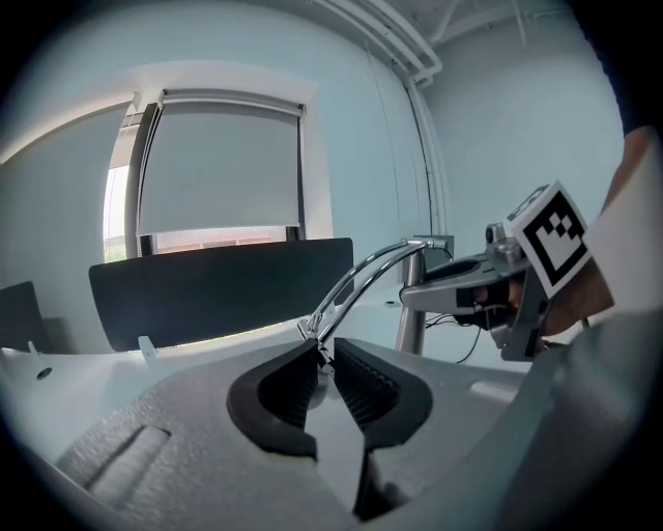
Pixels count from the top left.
Camera distance of the point at (x=238, y=158)? [millimeters]
546
i need the depth for the point at (x=393, y=231)
[millimeters]
855
Please report the distance between the lens and the point at (x=267, y=152). [millimeters]
615
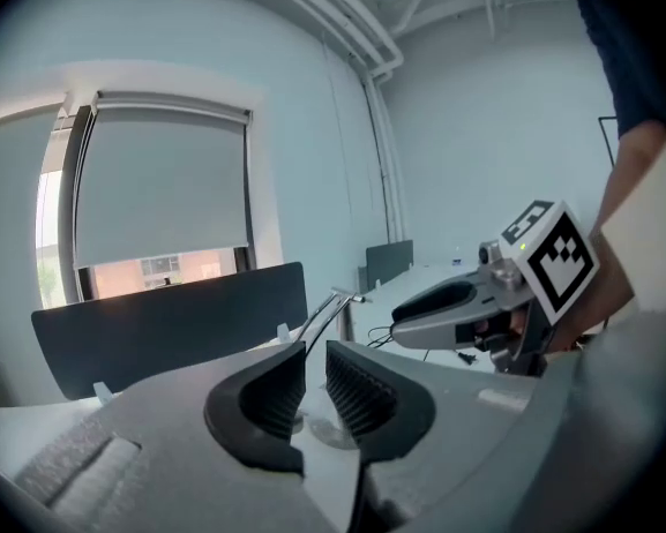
Camera distance of the point at (x=311, y=112)? [millimeters]
743
i need the depth for the point at (x=413, y=277)
[millimeters]
1170
Please report the distance between the lens and the point at (x=453, y=197). [millimeters]
1300
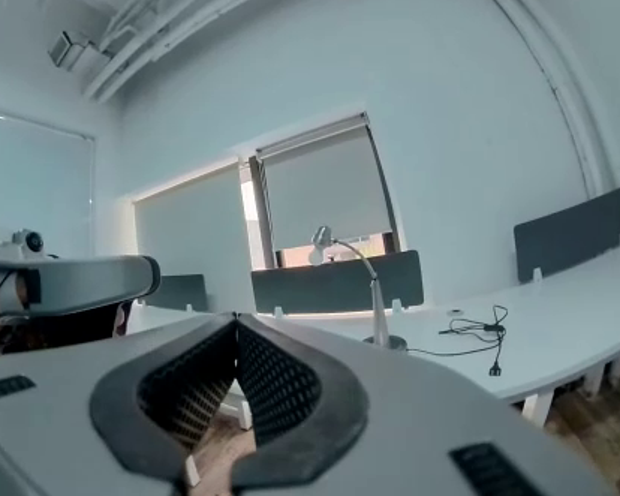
Camera distance of the point at (x=438, y=210)? [millimeters]
1030
i need the depth for the point at (x=175, y=84)
[millimeters]
1334
Please report the distance between the lens and the point at (x=69, y=289). [millimeters]
75
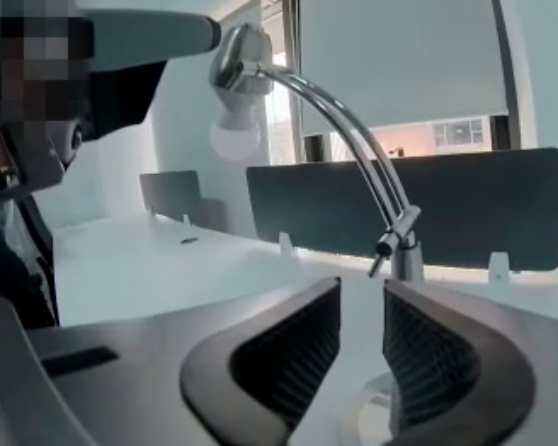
Camera distance of the point at (x=233, y=196)? [millimeters]
1256
i need the depth for the point at (x=261, y=266)
[millimeters]
739
Please report the distance between the lens and the point at (x=257, y=77). [millimeters]
194
